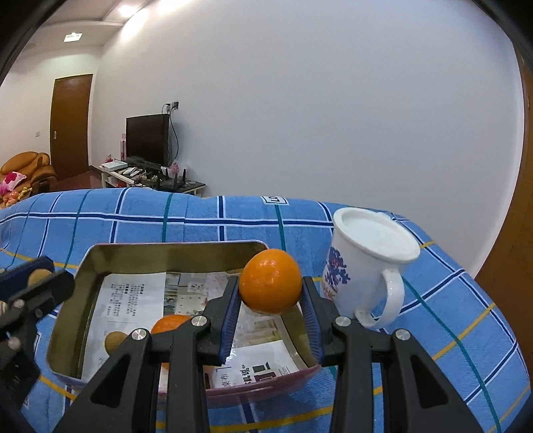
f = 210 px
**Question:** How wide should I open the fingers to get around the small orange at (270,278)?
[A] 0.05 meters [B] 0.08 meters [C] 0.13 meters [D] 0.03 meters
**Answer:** D

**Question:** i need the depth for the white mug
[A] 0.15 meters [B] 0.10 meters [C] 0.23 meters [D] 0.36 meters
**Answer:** A

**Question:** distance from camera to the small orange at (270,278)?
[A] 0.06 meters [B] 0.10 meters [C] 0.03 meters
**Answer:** B

